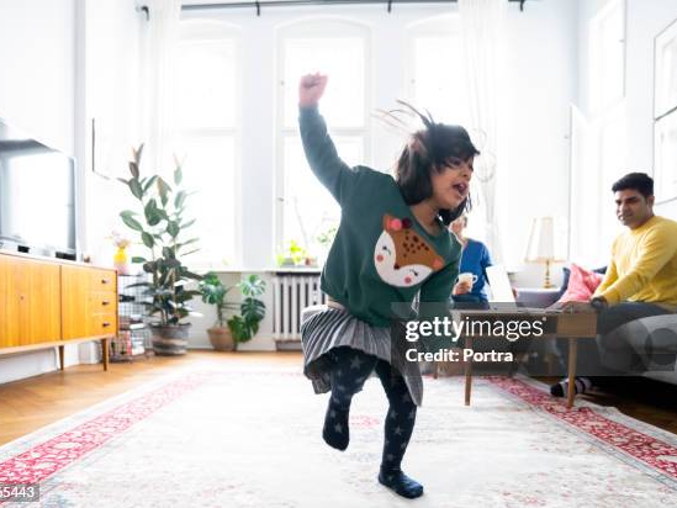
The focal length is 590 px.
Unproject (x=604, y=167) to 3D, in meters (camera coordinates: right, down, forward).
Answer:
(2.27, -0.74, 5.08)

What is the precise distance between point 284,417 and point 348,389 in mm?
1108

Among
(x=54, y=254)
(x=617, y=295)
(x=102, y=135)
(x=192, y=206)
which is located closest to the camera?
(x=617, y=295)

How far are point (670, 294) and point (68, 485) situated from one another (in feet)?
8.58

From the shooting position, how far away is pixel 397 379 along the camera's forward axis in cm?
145

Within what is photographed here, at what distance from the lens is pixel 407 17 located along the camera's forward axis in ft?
18.3

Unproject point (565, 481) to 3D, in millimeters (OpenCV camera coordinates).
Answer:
(618, 620, 1619)

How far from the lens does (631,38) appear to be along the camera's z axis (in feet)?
14.1

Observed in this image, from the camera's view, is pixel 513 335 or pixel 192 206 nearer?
pixel 513 335

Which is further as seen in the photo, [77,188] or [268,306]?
[268,306]

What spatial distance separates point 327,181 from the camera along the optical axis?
56.2 inches

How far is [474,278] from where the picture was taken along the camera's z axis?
343cm

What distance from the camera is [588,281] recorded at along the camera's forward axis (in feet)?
11.3

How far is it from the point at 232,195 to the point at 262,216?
437 mm

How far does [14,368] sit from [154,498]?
104 inches

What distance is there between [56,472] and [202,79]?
4.93 m

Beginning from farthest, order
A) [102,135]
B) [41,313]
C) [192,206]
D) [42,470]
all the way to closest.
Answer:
[192,206]
[102,135]
[41,313]
[42,470]

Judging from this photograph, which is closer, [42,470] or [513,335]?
[42,470]

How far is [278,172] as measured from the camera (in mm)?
5713

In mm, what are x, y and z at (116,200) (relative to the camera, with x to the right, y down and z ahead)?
(-1979, -478, 5188)

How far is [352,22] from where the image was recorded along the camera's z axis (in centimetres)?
566

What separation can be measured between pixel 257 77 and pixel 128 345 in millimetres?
2807

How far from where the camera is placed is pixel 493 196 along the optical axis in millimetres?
5229
